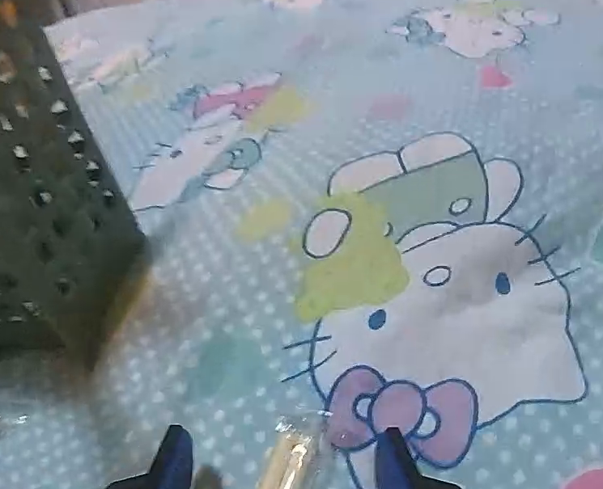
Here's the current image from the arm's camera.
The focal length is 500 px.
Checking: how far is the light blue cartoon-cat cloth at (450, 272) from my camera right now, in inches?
about 5.8in
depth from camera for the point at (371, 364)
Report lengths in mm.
about 134mm
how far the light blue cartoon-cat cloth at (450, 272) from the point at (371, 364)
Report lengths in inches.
about 1.5in
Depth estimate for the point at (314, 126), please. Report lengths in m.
about 0.227m
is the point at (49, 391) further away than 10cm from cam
yes
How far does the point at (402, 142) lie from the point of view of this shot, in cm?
about 20.0cm
